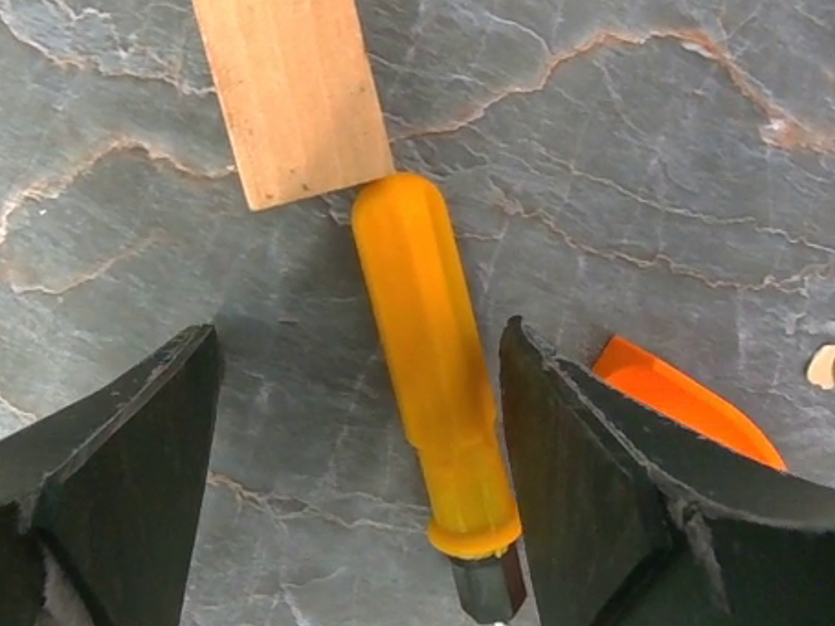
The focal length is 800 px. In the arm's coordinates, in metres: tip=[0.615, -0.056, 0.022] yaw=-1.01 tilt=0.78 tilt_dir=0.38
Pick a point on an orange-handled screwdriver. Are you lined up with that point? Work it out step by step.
Orange-handled screwdriver: at (426, 342)
Going straight down, the gripper lands at: (348, 330)
Offset right in the image: about 0.012 m
Offset up in the image: about 0.001 m
Image right, in the arm's axes = (cos(yaw), sin(yaw)) = (cos(-1.01), sin(-1.01)) = (0.532, -0.847)
Image up, in the arm's axes = (-sin(yaw), cos(yaw)) = (0.847, 0.532)
Move = offset right * image right + offset up * image up = 0.012 * (0.532, -0.847) + 0.001 * (0.847, 0.532) = (0.007, -0.010) m
New position = tip + move = (0.615, -0.056) + (0.007, -0.010) = (0.622, -0.066) m
Length of the move = sqrt(0.007^2 + (-0.010)^2) = 0.012 m
Lined up (within 0.02 m)? 0.012 < 0.02, so yes
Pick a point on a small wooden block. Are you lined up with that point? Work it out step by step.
Small wooden block: at (279, 30)
Going straight down, the gripper lands at: (348, 330)
Offset right in the image: about -0.015 m
Offset up in the image: about 0.054 m
Image right, in the arm's axes = (cos(yaw), sin(yaw)) = (cos(-1.01), sin(-1.01)) = (0.532, -0.847)
Image up, in the arm's axes = (-sin(yaw), cos(yaw)) = (0.847, 0.532)
Move = offset right * image right + offset up * image up = -0.015 * (0.532, -0.847) + 0.054 * (0.847, 0.532) = (0.038, 0.041) m
New position = tip + move = (0.615, -0.056) + (0.038, 0.041) = (0.653, -0.015) m
Length of the move = sqrt(0.038^2 + 0.041^2) = 0.056 m
Lined up (within 0.02 m)? 0.056 >= 0.02, so no
